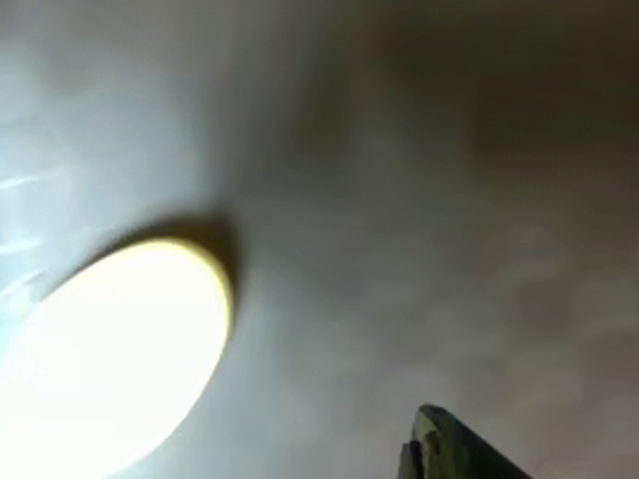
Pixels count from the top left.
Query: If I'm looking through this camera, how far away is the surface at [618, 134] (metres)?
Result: 0.143 m
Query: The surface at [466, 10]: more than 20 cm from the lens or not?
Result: no
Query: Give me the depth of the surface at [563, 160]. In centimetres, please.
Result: 14.4 cm
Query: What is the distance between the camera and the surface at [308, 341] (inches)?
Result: 6.0 in
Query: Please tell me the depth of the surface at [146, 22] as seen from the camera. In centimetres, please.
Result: 13.4 cm
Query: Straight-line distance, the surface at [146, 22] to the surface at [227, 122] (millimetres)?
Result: 23 mm
